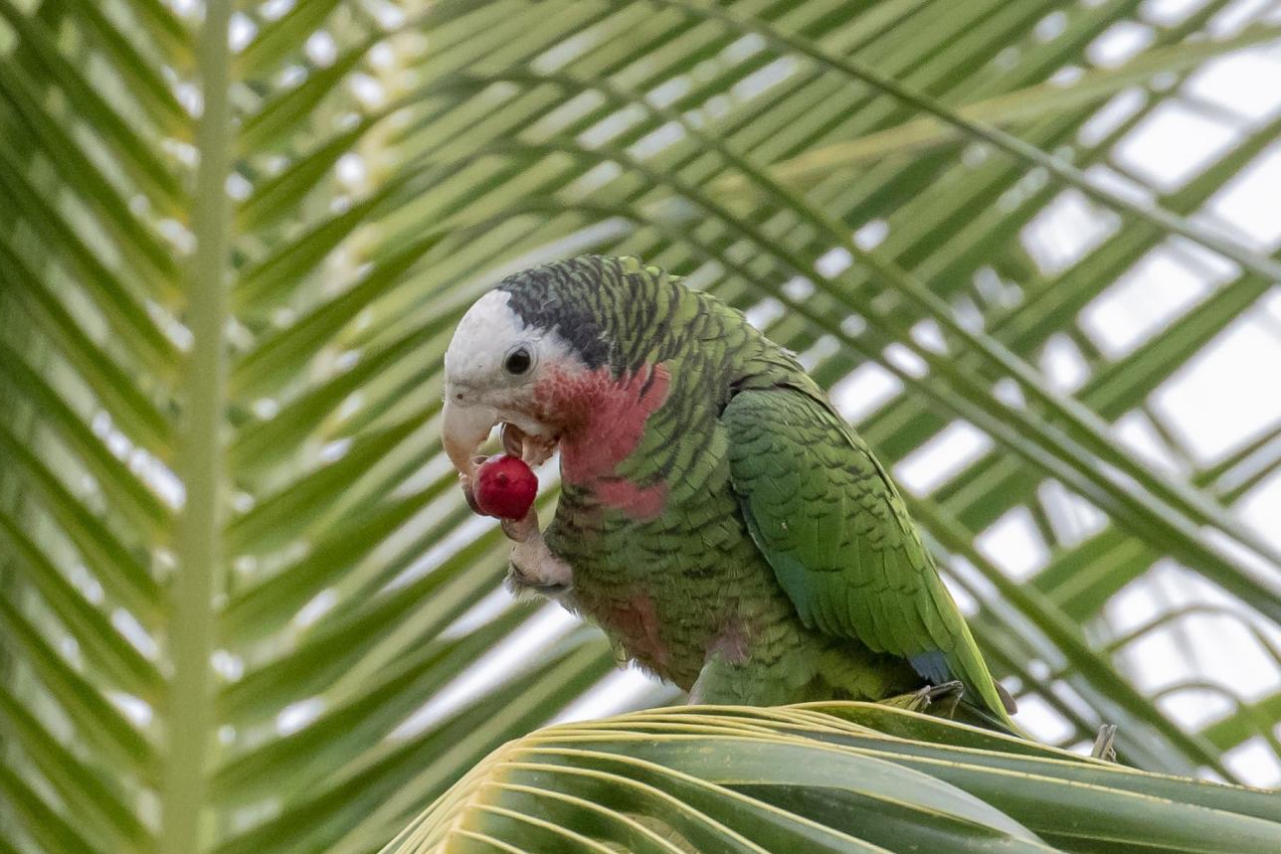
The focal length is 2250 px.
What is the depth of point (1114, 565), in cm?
83.7
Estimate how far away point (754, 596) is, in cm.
78.8
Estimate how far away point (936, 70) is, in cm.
86.0
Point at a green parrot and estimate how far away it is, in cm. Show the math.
Location: (704, 497)
Opposite edges: (476, 303), (1005, 725)
Apparent size = √((1005 − 476)² + (725 − 303)²) = 677 px
Physical size ≈ 23.5 cm
Depth = focal length × physical size / apparent size = 2250 × 23.5 / 677 = 78.1 cm
